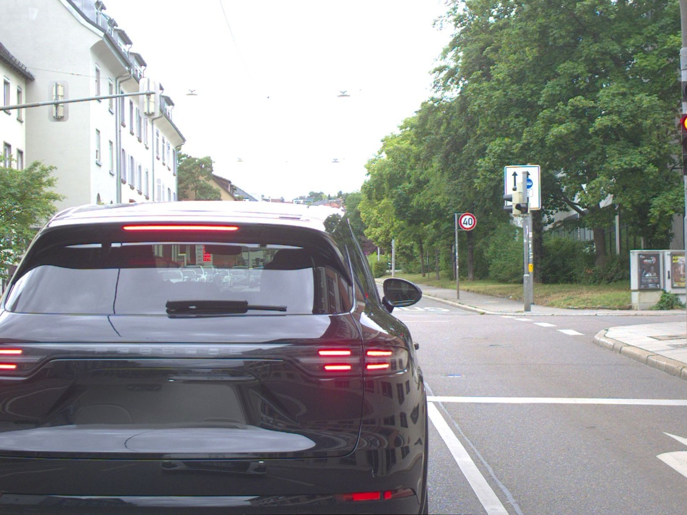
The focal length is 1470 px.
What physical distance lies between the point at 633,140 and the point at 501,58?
8.60m

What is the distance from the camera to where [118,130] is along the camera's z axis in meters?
72.8

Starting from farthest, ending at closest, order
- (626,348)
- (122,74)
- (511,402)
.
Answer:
(122,74) > (626,348) > (511,402)

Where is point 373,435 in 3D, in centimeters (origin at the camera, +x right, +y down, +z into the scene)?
(11, 65, 540)

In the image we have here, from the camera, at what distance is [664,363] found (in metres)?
17.9

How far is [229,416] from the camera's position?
5.37 metres

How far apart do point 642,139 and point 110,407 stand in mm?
39021

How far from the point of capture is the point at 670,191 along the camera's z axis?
1621 inches

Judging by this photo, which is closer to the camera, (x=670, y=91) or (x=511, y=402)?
(x=511, y=402)

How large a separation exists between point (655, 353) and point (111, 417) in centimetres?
1462

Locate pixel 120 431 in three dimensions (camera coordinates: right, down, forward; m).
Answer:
(-0.81, 0.63, 5.34)

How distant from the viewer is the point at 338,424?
17.6 ft

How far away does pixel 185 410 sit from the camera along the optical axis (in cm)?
533

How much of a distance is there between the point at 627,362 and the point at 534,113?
1009 inches

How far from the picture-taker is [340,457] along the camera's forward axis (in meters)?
5.38

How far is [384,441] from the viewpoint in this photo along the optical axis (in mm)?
5407

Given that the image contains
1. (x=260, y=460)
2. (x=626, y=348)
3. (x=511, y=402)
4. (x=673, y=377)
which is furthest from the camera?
(x=626, y=348)

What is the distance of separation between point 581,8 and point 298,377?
123ft

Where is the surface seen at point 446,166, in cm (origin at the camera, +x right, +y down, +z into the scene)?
(440, -384, 6263)

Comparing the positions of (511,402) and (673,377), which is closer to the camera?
(511,402)

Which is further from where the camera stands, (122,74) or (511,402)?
(122,74)

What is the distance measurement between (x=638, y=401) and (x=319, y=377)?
9.46 metres

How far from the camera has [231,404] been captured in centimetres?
530
